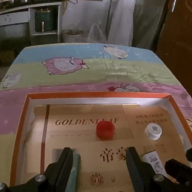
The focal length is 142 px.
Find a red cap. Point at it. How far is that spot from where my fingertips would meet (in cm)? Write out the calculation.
Where the fingertips would meet: at (100, 151), depth: about 13.1 cm
Red cap: at (105, 129), depth: about 22.5 cm
Forward = object depth - fingertip depth = 22.5 - 13.1 = 9.4 cm
Right of the fingertips: about 0.8 cm
Down from the fingertips: about -1.1 cm
Total distance = sqrt(forward^2 + right^2 + down^2) = sqrt(9.4^2 + 0.8^2 + (-1.1)^2) = 9.5 cm
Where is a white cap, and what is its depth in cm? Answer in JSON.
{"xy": [152, 131], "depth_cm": 23.2}
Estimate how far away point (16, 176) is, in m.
0.155
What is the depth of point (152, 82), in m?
0.370
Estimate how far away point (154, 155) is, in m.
0.205
